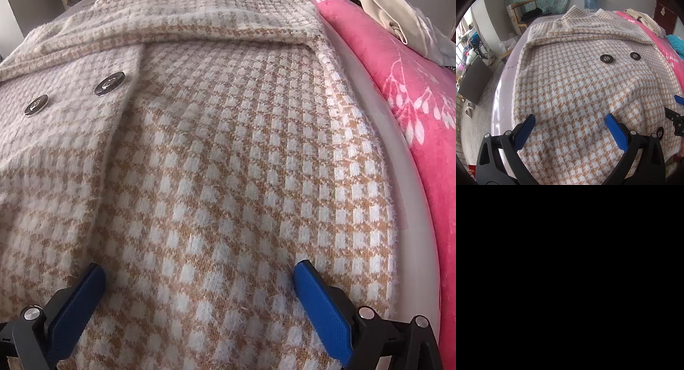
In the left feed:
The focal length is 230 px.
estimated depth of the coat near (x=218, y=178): 4.9in.
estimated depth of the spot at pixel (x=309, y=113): 6.3in.
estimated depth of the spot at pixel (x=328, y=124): 6.2in.
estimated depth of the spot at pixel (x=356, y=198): 5.0in.
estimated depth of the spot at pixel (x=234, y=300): 3.8in.
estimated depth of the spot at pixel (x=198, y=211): 4.5in.
